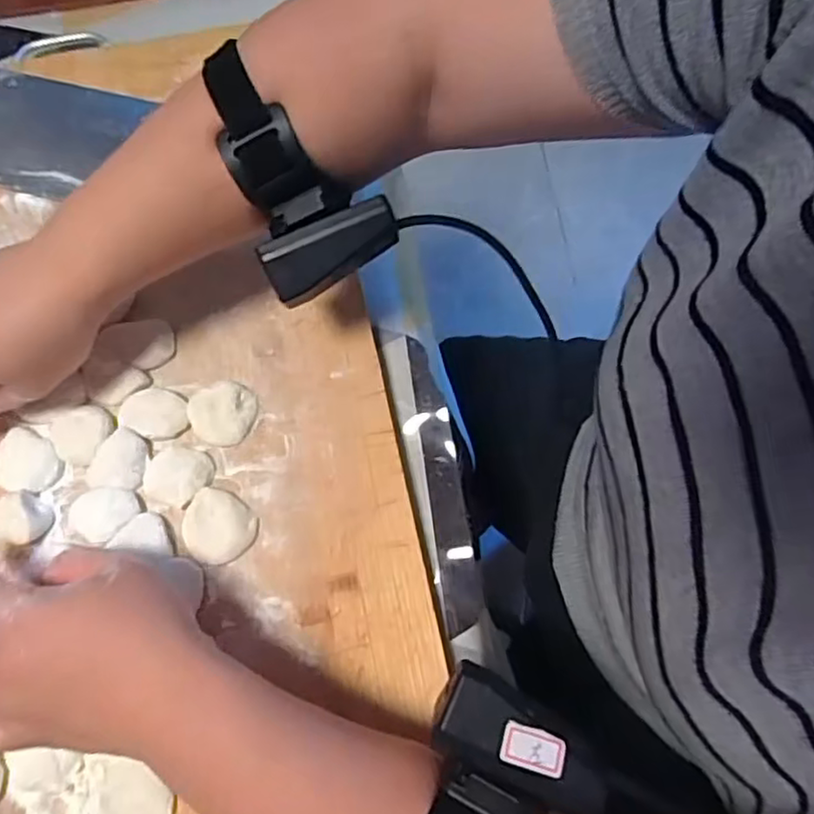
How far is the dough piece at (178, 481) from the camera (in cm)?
36.9
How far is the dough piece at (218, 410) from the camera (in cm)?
38.1
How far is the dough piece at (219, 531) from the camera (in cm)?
36.0
